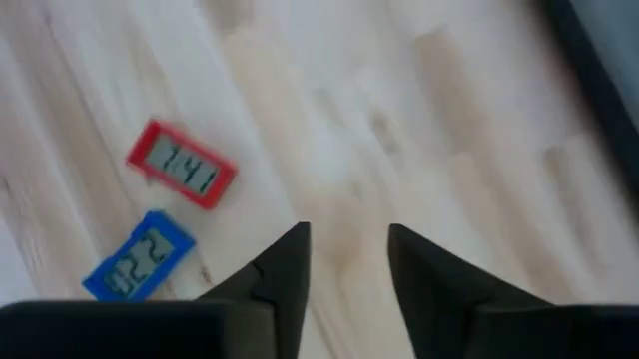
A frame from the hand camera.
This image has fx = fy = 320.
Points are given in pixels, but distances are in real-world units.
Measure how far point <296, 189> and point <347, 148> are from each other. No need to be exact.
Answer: Somewhere around 46 millimetres.
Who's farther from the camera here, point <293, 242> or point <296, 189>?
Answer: That would be point <296, 189>.
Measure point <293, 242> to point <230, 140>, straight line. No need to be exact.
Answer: I'd say 148 millimetres.
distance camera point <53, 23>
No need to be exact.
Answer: It's roughly 217 millimetres from the lens.
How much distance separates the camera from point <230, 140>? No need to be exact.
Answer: I'd estimate 219 millimetres.
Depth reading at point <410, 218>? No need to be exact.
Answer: 222 millimetres or so.
